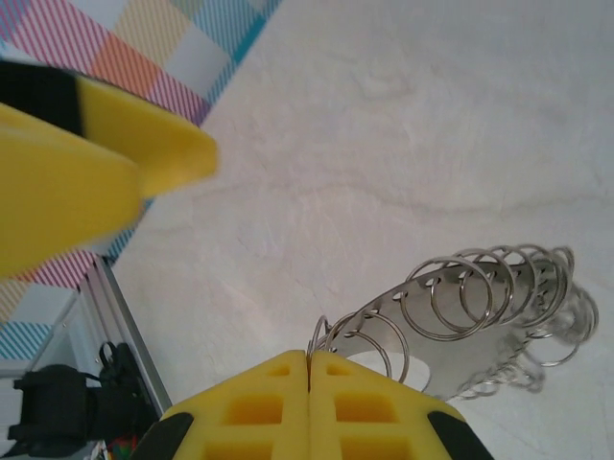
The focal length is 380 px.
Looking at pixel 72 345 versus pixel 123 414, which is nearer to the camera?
pixel 123 414

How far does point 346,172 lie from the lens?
41.3cm

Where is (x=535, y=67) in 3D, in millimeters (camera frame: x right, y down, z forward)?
(204, -143, 326)

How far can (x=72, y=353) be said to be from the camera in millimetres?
646

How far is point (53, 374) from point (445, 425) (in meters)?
0.48

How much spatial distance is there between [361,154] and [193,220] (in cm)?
27.6

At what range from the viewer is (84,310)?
66.2 cm

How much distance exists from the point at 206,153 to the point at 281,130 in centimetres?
35.0

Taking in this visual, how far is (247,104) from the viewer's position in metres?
0.56

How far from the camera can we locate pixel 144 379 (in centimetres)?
50.7

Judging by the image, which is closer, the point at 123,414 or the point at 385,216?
the point at 385,216

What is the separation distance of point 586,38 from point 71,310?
82.4cm

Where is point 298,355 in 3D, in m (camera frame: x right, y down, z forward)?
(-0.001, 0.029, 0.087)

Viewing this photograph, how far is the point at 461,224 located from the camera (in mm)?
324

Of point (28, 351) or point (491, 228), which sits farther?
point (28, 351)

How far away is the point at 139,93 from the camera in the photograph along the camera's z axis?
0.60 metres

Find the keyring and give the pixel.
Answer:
(480, 326)

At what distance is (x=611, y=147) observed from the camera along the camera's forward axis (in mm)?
276
